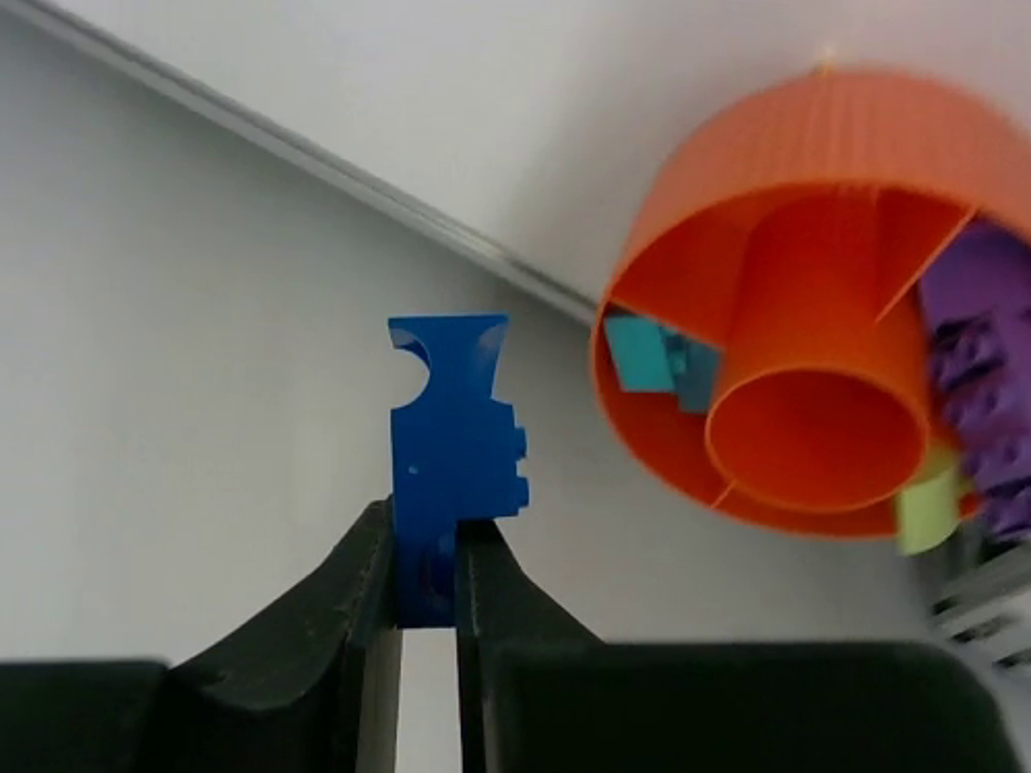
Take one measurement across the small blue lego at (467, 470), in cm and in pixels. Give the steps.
Actual span ≈ 2.0 cm
Opposite edges: (394, 472), (516, 469)
Span in pixels = √((516 - 394)² + (472 - 469)²) = 122 px
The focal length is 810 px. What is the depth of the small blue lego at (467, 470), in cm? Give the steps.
Distance = focal length · actual span / span in pixels = 810 · 2.0 / 122 = 13.3 cm
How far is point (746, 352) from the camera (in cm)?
23.8
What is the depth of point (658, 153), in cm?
31.6
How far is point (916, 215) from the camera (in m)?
0.230
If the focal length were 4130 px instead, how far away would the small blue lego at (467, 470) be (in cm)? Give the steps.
Distance = focal length · actual span / span in pixels = 4130 · 2.0 / 122 = 67.7 cm
